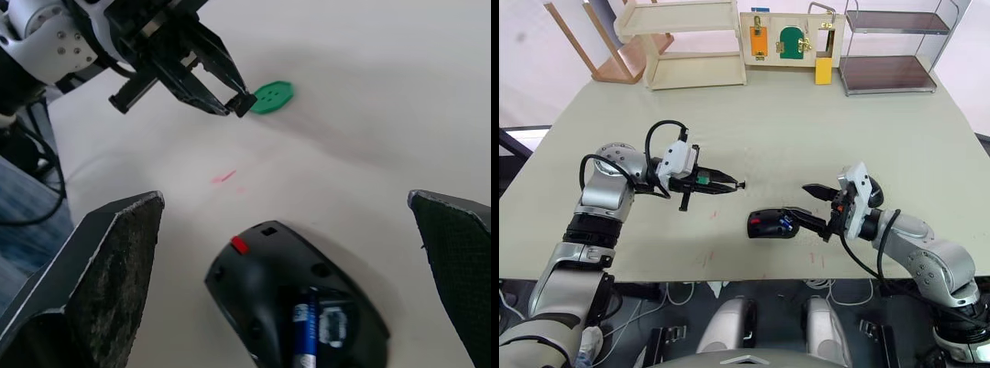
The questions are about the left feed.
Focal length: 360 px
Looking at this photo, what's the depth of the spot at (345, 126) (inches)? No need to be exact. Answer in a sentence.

From where the picture was taken, the spot at (345, 126) is about 11 in away.

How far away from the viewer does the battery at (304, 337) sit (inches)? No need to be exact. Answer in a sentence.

Seen from the camera, the battery at (304, 337) lies at a depth of 6 in.

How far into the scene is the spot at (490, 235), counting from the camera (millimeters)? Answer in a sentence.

The distance from the camera to the spot at (490, 235) is 68 mm.

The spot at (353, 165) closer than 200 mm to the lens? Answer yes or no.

No.

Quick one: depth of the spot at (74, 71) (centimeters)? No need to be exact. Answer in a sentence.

Relative to the camera, the spot at (74, 71) sits at a depth of 29 cm.

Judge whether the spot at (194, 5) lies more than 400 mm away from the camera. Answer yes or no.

No.

